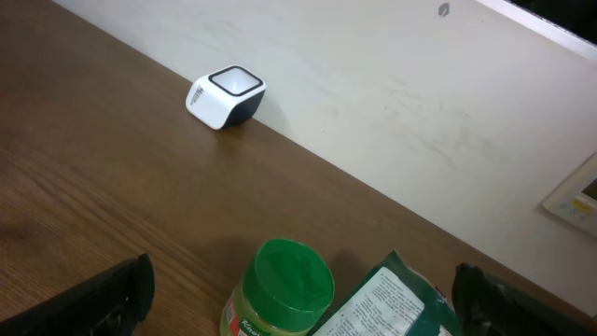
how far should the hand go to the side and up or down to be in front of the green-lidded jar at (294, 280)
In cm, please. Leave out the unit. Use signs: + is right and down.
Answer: [-0.2, +9.1]
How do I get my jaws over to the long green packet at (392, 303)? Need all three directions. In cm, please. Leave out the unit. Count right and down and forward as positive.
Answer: [+8.7, +15.6, +12.6]
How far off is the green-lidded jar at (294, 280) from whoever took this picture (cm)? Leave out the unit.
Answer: 21.4
